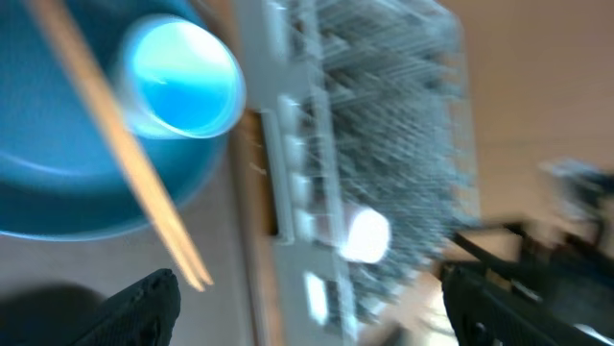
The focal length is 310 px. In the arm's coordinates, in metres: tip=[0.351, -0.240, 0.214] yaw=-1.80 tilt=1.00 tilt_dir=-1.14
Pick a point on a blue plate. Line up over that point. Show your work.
Blue plate: at (67, 200)
Spot straight below the gripper: (108, 237)
Error right in the image ≈ -0.013 m
Error up in the image ≈ 0.023 m
Image right, in the arm's axes = (cos(yaw), sin(yaw)) = (cos(-1.80), sin(-1.80)) = (-0.227, -0.974)
Image up, in the arm's axes = (-sin(yaw), cos(yaw)) = (0.974, -0.227)
Move = error right × image right + error up × image up = -0.013 × (-0.227, -0.974) + 0.023 × (0.974, -0.227) = (0.025, 0.007) m
Goal = tip + move = (0.351, -0.240) + (0.025, 0.007) = (0.376, -0.233) m
Length of the move = √(0.025² + 0.007²) = 0.026 m
Lined up before moving (within 0.02 m)? 0.026 ≥ 0.02, so no
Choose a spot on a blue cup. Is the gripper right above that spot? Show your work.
Blue cup: at (177, 83)
Spot straight below the gripper: (108, 237)
Error right in the image ≈ 0.048 m
Error up in the image ≈ 0.119 m
Image right, in the arm's axes = (cos(yaw), sin(yaw)) = (cos(-1.80), sin(-1.80)) = (-0.227, -0.974)
Image up, in the arm's axes = (-sin(yaw), cos(yaw)) = (0.974, -0.227)
Move = error right × image right + error up × image up = 0.048 × (-0.227, -0.974) + 0.119 × (0.974, -0.227) = (0.105, -0.074) m
Goal = tip + move = (0.351, -0.240) + (0.105, -0.074) = (0.456, -0.314) m
Length of the move = √(0.105² + (-0.074)²) = 0.128 m
Lined up (within 0.02 m)? 0.128 ≥ 0.02, so no
